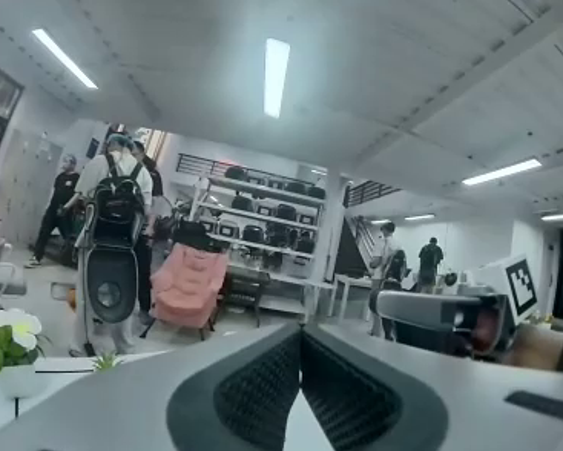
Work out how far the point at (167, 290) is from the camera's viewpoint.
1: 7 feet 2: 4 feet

1: 7 feet

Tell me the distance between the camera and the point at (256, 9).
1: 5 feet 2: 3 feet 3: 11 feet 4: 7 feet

1: 5 feet

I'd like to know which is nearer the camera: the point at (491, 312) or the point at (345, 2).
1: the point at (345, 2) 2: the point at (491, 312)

2: the point at (491, 312)

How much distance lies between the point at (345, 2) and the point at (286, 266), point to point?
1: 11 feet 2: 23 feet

1: 11 feet

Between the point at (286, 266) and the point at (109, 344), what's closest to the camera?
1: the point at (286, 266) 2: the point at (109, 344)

2: the point at (109, 344)

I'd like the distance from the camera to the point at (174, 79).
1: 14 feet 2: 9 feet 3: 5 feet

2: 9 feet

